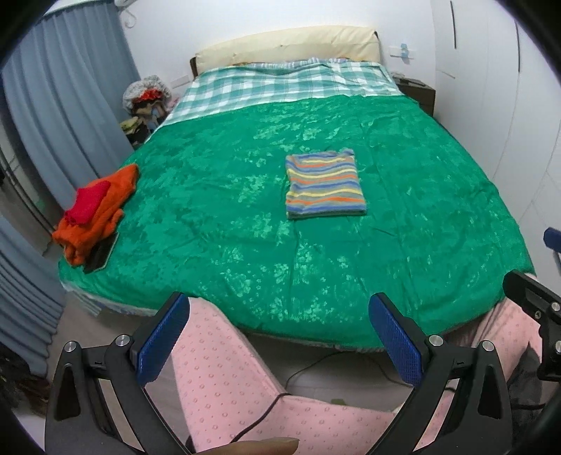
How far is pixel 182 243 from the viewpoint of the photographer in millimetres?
509

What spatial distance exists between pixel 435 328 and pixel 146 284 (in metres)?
0.621

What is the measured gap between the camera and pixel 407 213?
1.446ft

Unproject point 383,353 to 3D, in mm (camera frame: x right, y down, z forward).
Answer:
(395, 459, 659)

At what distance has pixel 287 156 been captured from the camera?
0.624 meters

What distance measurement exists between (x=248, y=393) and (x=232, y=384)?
25 millimetres

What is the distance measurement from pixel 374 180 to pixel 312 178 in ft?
0.560

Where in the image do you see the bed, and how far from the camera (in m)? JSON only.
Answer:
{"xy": [403, 266], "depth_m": 0.365}

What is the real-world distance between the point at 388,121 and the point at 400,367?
3.080 ft

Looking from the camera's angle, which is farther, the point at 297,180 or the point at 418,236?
the point at 297,180

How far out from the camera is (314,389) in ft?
2.053

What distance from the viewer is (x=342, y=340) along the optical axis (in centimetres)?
34.6

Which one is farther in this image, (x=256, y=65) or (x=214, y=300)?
(x=256, y=65)

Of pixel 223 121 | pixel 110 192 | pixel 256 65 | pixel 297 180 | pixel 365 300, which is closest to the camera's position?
pixel 365 300

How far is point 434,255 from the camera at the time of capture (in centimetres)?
35.9

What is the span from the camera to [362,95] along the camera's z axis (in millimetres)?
1036

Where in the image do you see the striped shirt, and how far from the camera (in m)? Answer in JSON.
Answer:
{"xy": [324, 185], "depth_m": 0.515}

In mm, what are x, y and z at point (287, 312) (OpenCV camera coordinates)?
(15, 138, 359)

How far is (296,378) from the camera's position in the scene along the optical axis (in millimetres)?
665
